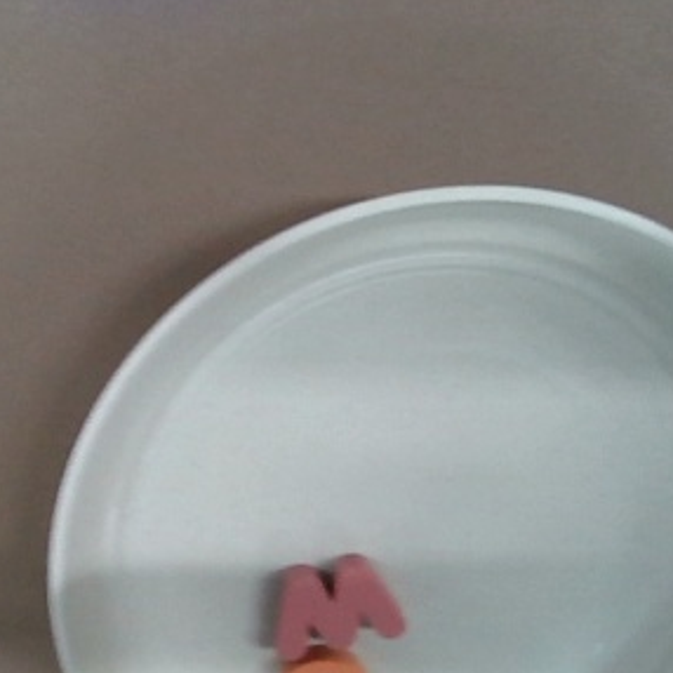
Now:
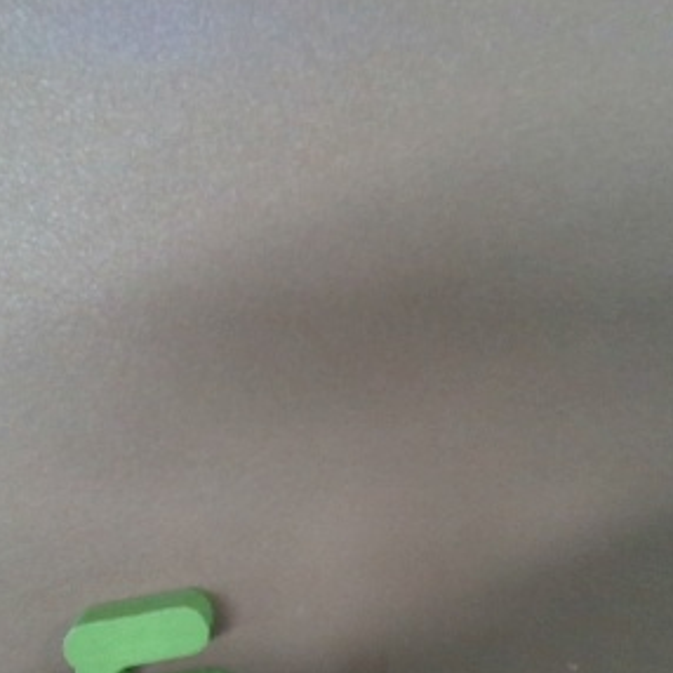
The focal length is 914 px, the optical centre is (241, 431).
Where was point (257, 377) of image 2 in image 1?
out of view
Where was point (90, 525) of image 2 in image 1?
out of view
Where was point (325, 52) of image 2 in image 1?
out of view
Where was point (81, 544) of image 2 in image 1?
out of view
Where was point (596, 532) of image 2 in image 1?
out of view
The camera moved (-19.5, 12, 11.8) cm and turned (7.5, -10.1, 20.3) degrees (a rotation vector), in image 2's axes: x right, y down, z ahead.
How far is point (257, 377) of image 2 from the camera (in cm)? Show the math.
Match in image 1: out of view, so can't triangulate
Estimated depth ≈ 14.6 cm
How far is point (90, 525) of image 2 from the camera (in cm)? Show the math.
Match in image 1: out of view, so can't triangulate
Estimated depth ≈ 15.2 cm
